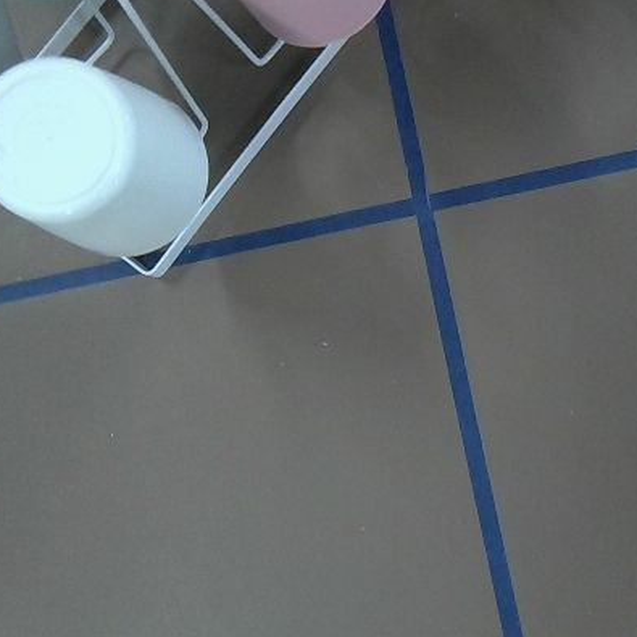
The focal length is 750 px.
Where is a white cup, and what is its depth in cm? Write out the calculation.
Position in the image: (91, 157)
Edge pixels: (50, 232), (126, 80)
Span in the image = √((126 − 50)² + (232 − 80)²) = 170 px
Actual span ≈ 6.1 cm
Depth = focal length × actual span / span in the image = 750 × 6.1 / 170 = 26.9 cm
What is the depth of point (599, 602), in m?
0.391
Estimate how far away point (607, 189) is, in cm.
40.8
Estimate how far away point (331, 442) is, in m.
0.405
